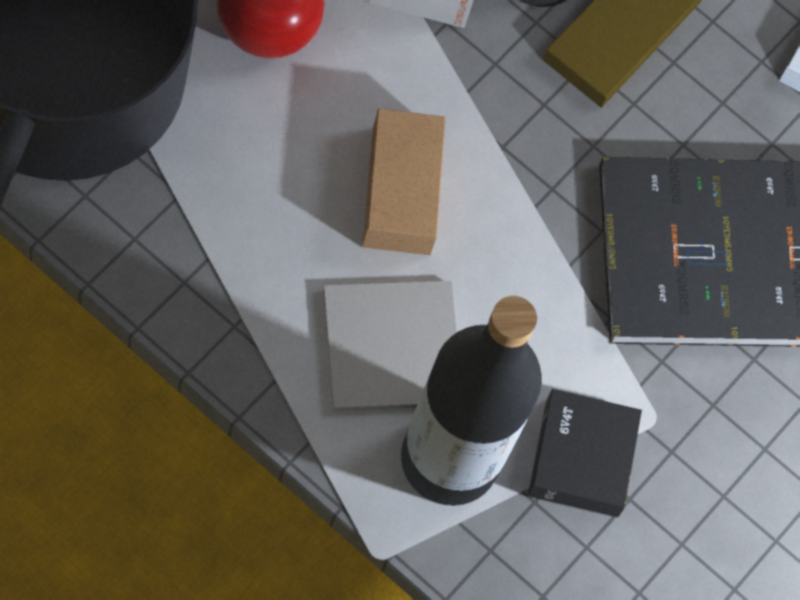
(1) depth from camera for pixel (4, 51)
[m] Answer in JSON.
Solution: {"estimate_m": 2.13}
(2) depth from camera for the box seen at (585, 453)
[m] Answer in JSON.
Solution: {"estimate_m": 2.04}
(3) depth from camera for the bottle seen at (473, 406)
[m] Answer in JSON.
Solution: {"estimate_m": 1.86}
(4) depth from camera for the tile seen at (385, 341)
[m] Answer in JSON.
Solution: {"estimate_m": 2.07}
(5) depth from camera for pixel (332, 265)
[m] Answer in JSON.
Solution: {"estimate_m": 2.10}
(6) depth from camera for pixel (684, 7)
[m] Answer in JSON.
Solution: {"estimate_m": 2.20}
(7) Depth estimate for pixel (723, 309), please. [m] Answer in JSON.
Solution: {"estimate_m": 2.11}
